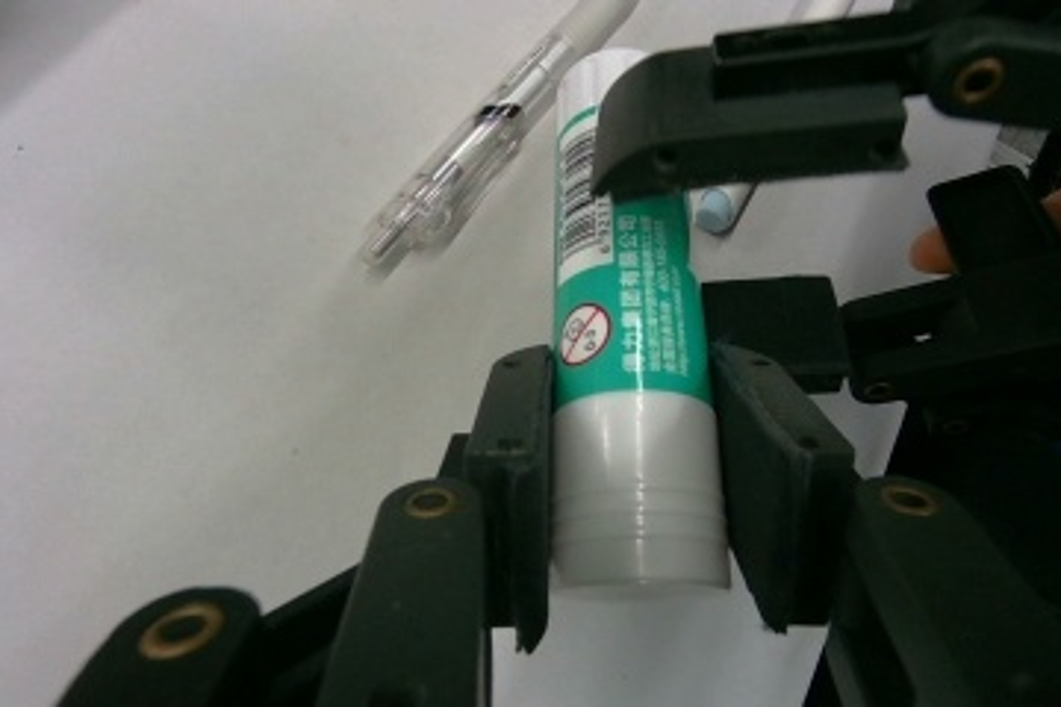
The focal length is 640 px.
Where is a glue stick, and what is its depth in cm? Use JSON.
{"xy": [635, 502], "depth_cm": 7.5}
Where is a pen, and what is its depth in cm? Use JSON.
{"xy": [422, 216], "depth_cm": 18.7}
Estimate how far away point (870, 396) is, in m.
0.125
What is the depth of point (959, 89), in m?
0.076
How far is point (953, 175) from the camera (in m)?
0.230
